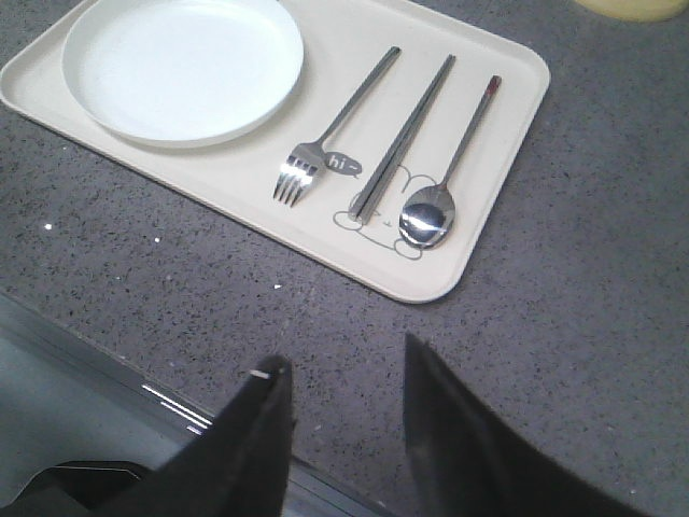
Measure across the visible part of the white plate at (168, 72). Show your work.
True span ≈ 17.6 cm
Edge pixels: (64, 73), (298, 73)
Apparent span = 298 − 64 = 234 px
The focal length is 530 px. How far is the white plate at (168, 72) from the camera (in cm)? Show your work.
Distance = focal length × true span ÷ apparent span = 530 × 17.6 ÷ 234 = 39.9 cm
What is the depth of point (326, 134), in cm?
40.4
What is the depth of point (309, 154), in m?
0.38
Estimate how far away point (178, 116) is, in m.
0.40
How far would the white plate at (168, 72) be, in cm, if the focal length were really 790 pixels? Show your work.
Distance = focal length × true span ÷ apparent span = 790 × 17.6 ÷ 234 = 59.4 cm
